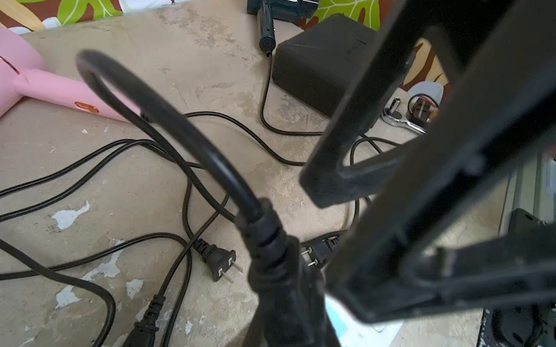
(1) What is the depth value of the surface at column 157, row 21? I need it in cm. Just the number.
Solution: 51.0
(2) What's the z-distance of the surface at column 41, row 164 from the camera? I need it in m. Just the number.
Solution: 0.290
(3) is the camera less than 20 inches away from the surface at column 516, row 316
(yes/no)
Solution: yes
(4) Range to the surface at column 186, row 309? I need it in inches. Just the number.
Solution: 9.1
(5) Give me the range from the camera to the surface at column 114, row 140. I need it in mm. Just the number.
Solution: 324
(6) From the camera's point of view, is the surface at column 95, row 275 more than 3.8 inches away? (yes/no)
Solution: yes
